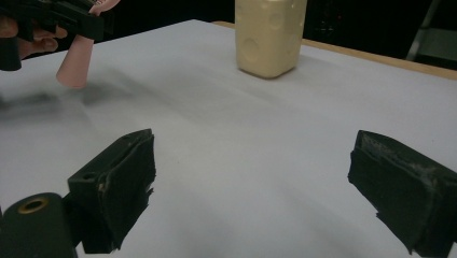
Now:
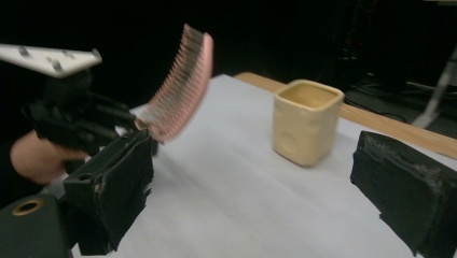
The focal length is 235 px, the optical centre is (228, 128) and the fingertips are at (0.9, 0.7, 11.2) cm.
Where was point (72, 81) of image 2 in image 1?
out of view
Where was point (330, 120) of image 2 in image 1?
[293, 20]
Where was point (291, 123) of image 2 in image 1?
[253, 24]
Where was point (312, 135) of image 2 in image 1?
[274, 34]
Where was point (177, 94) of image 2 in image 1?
out of view
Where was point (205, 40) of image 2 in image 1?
out of view
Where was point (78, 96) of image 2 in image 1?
out of view
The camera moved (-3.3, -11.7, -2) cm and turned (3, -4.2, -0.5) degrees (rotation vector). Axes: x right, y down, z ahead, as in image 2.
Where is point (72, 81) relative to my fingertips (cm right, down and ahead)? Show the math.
Match in image 1: out of view, so can't triangulate
Estimated depth ~ 25.5 cm
Right of the camera = (x - centre x) * depth / focal length = (72 - 228) * 25.5 / 235 = -16.9 cm
Down from the camera = (y - centre y) * depth / focal length = (81 - 128) * 25.5 / 235 = -5.1 cm
From the fingertips = (right, down, depth) - fingertips = (-16.9, -5.1, 25.5) - (0.9, 0.7, 11.2) = (-17.8, -5.8, 14.3) cm
Would the fingertips close on that exact spot? no
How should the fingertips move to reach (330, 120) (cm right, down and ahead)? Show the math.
Match in image 1: (293, 20)
Lens distortion: small
Without the rotation = (293, 20) rotated by (-3, 4.2, 0.5) degrees = (311, 33)
Disparity in y = 33 - 120 = -87 px
Pixels from centre = 33 - 128 = -95 px
Depth = (focal length * move down - pixels from centre * move ahead) / disparity = (235 * (-11.7) - (-95) * (-2)) / (-87) = (-2749.5 - 190) / (-87) = -2939.5 / (-87) = 33.8 cm
Right of the camera = (x - centre x) * depth / focal length = (330 - 228) * 33.8 / 235 = 14.7 cm
Down from the camera = (y - centre y) * depth / focal length = (120 - 128) * 33.8 / 235 = -1.2 cm
From the fingertips = (right, down, depth) - fingertips = (14.7, -1.2, 33.8) - (0.9, 0.7, 11.2) = (13.8, -1.9, 22.6) cm
Would the fingertips close on that exact spot? no
